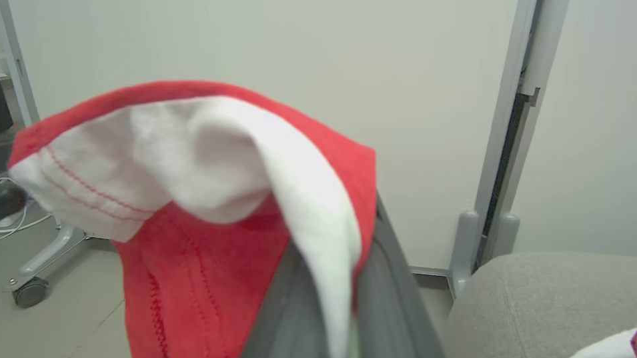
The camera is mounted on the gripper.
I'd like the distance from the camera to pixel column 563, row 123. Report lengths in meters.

0.54

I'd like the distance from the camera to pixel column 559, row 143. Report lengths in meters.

0.56

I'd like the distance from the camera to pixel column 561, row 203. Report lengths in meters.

0.61

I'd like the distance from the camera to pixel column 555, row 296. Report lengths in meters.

0.32

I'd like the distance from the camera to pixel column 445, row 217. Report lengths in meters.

0.68

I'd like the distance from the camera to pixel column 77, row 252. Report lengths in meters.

0.93

